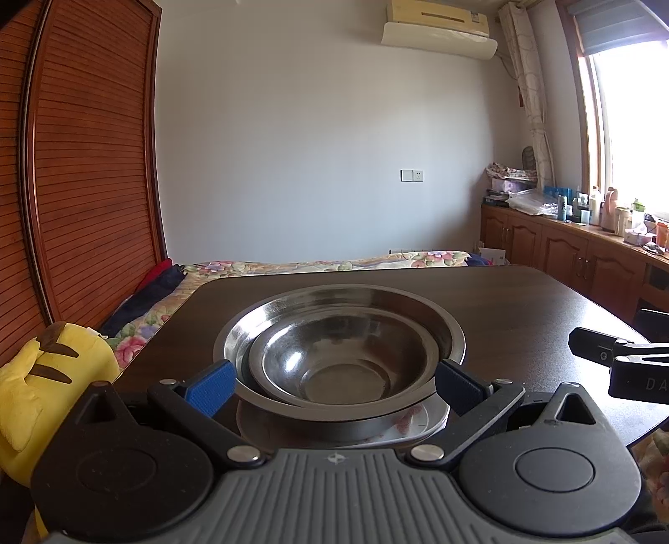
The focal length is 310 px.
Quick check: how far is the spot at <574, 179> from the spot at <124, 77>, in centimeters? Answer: Approx. 256.4 centimeters
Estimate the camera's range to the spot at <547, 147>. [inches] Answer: Approx. 66.8 inches
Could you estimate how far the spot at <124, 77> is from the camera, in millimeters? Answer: Approx. 783 millimeters
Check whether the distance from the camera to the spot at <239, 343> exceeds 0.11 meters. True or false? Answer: True
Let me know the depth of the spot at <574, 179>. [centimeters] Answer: Approx. 155.7 centimeters
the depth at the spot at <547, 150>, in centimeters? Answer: Approx. 170.4 centimeters
